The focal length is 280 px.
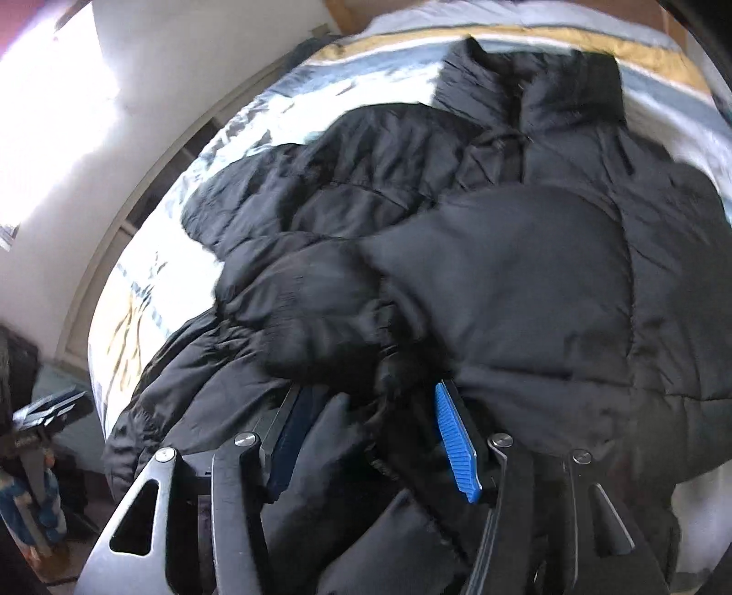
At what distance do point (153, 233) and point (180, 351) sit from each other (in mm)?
598

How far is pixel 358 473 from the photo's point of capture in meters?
0.126

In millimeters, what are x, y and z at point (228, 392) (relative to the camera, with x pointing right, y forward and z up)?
(-105, 180, -58)

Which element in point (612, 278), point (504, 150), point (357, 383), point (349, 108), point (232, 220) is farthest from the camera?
point (349, 108)

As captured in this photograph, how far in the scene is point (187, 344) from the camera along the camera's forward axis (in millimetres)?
239

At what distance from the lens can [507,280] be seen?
12.4 cm

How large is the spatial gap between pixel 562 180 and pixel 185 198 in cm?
80.9

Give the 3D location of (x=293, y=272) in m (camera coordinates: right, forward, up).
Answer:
(-0.058, 0.201, 0.029)

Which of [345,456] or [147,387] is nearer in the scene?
[345,456]

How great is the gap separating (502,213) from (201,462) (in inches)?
6.62

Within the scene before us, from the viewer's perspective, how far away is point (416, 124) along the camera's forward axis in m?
0.258

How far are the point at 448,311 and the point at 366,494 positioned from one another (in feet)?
0.341

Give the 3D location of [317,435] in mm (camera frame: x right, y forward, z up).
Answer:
(-30, 140, -66)

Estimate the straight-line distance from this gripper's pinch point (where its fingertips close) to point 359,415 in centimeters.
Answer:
2.4

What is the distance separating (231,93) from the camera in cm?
114.6

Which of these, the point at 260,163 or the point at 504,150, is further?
the point at 260,163

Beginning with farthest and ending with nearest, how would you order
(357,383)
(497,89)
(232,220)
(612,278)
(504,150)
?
1. (232,220)
2. (497,89)
3. (504,150)
4. (357,383)
5. (612,278)

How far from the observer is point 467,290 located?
0.437 ft

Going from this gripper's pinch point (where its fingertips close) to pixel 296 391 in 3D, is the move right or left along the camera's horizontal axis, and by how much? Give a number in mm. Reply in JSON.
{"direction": "left", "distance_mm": 31}

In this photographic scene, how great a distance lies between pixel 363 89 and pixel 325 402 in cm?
68.1

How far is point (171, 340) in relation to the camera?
0.253 m

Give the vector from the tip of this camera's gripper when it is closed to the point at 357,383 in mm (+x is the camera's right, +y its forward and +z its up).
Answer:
(-9, 20, -2)

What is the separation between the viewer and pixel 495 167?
21.7 cm

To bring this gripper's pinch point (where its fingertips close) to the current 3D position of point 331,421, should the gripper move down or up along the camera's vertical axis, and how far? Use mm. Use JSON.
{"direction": "down", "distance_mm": 22}

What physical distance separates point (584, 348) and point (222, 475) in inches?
5.54

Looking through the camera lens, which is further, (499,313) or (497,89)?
(497,89)

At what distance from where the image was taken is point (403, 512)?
4.39 inches
